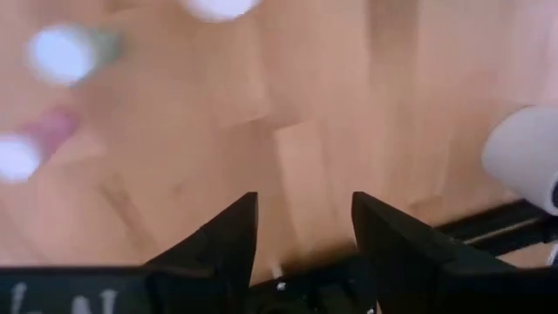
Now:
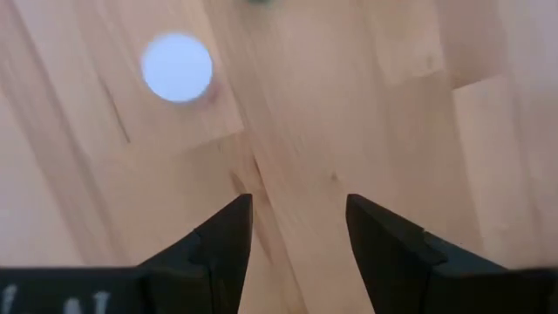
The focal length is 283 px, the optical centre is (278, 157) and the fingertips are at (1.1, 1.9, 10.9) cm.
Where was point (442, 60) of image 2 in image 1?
[268, 107]
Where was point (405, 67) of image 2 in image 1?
[237, 110]
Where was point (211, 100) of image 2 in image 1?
[70, 133]
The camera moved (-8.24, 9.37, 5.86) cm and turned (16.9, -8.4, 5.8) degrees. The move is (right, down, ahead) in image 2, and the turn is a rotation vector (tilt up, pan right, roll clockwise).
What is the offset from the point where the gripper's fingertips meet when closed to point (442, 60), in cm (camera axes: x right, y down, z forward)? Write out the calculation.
In image 1: (268, 107)
Lens distortion: small
Corrected for the turn = (268, 107) rotated by (-16.9, 8.4, -5.8) degrees = (309, 190)
Parallax in x = 309 - 442 = -133 px
Pixels from centre = 309 - 278 = 31 px
Depth = (focal length · move right - pixels from centre · move ahead) / parallax = (283 · (-8.24) - 31 · 5.86) / (-133) = (-2331.92 - 181.66) / (-133) = -2513.58 / (-133) = 18.9 cm
Right of the camera = (x - centre x) · depth / focal length = (442 - 278) · 18.9 / 283 = 11.0 cm
Down from the camera = (y - centre y) · depth / focal length = (60 - 157) · 18.9 / 283 = -6.5 cm
From the fingertips = (right, down, depth) - fingertips = (11.0, -6.5, 18.9) - (1.1, 1.9, 10.9) = (9.9, -8.4, 8.0) cm
Between the fingers? no
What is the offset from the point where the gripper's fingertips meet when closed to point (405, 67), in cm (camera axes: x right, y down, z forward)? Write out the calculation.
In image 1: (237, 110)
Lens distortion: small
Corrected for the turn = (237, 110) rotated by (-16.9, 8.4, -5.8) degrees = (279, 196)
Parallax in y = 196 - 67 = 129 px
Pixels from centre = 196 - 157 = 39 px
Depth = (focal length · move down - pixels from centre · move ahead) / parallax = (283 · 9.37 - 39 · 5.86) / 129 = (2651.71 - 228.54) / 129 = 2423.17 / 129 = 18.8 cm
Right of the camera = (x - centre x) · depth / focal length = (405 - 278) · 18.8 / 283 = 8.4 cm
Down from the camera = (y - centre y) · depth / focal length = (67 - 157) · 18.8 / 283 = -6.0 cm
From the fingertips = (right, down, depth) - fingertips = (8.4, -6.0, 18.8) - (1.1, 1.9, 10.9) = (7.3, -7.9, 7.9) cm
Between the fingers? no
